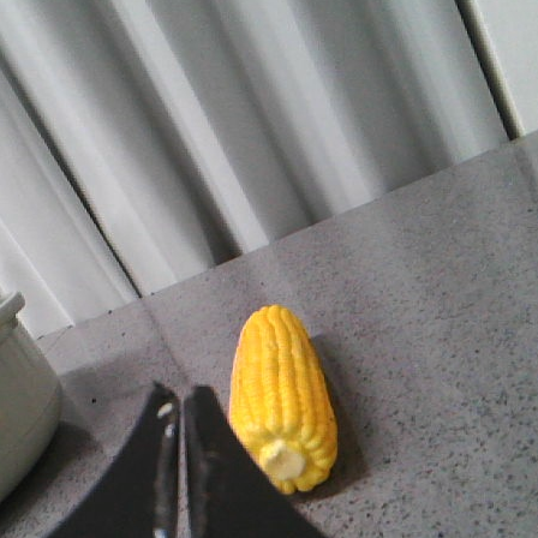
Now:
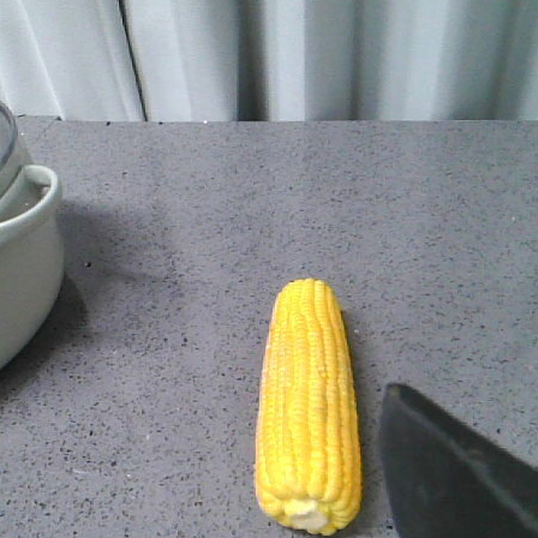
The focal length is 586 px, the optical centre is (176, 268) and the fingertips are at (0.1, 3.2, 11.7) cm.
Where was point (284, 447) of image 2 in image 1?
[241, 404]
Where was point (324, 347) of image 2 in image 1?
[275, 334]
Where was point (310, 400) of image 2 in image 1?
[262, 366]
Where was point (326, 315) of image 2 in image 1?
[277, 317]
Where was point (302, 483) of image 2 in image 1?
[260, 422]
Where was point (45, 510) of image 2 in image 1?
out of view
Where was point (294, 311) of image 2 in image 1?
[250, 326]
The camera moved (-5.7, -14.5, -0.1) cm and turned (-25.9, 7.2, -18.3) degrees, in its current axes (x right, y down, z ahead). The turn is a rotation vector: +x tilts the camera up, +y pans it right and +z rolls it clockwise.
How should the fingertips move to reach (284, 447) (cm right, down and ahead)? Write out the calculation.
Match in image 1: (241, 404)
Lens distortion: small
With the camera's turn undone = (241, 404) rotated by (25.9, -7.2, 18.3) degrees = (164, 140)
Disparity in y = 140 - 447 = -307 px
Pixels from centre = 140 - 268 = -128 px
Depth = (focal length × move down - pixels from centre × move ahead) / disparity = (586 × (-14.5) - (-128) × (-0.1)) / (-307) = (-8497 - 12.8) / (-307) = -8509.8 / (-307) = 27.7 cm
Right of the camera = (x - centre x) × depth / focal length = (284 - 176) × 27.7 / 586 = 5.1 cm
Down from the camera = (y - centre y) × depth / focal length = (447 - 268) × 27.7 / 586 = 8.5 cm
Offset = (right, down, depth) - fingertips = (5.1, 8.5, 27.7) - (0.1, 3.2, 11.7) = (5.0, 5.3, 16.0) cm
Between the fingers? no
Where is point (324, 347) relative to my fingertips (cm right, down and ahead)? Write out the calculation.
Match in image 1: (275, 334)
Lens distortion: small
With the camera's turn undone = (275, 334) rotated by (25.9, -7.2, 18.3) degrees = (220, 84)
Disparity in y = 84 - 347 = -263 px
Pixels from centre = 84 - 268 = -184 px
Depth = (focal length × move down - pixels from centre × move ahead) / disparity = (586 × (-14.5) - (-184) × (-0.1)) / (-263) = (-8497 - 18.4) / (-263) = -8515.4 / (-263) = 32.4 cm
Right of the camera = (x - centre x) × depth / focal length = (324 - 176) × 32.4 / 586 = 8.2 cm
Down from the camera = (y - centre y) × depth / focal length = (347 - 268) × 32.4 / 586 = 4.4 cm
Offset = (right, down, depth) - fingertips = (8.2, 4.4, 32.4) - (0.1, 3.2, 11.7) = (8.1, 1.2, 20.7) cm
Between the fingers? no
